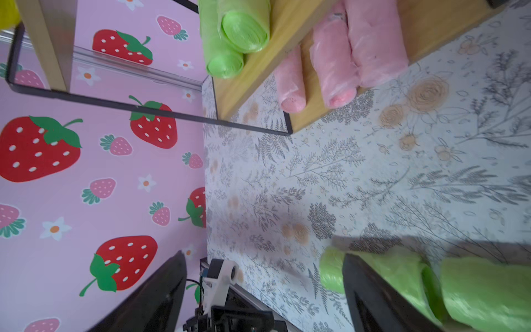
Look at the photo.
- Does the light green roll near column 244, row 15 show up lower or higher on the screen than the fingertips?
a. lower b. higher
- b
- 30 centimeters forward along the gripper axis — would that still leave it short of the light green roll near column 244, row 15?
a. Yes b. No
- b
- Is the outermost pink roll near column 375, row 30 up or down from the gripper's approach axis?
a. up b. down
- a
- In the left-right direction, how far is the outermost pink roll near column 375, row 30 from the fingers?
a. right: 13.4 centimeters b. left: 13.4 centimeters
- a
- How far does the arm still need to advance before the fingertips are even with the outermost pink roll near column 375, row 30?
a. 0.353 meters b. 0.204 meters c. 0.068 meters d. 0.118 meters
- b
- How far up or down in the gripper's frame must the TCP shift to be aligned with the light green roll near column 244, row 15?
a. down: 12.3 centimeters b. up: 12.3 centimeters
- b
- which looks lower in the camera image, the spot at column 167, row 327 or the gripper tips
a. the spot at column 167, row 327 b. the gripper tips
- a
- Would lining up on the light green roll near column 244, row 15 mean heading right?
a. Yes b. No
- b
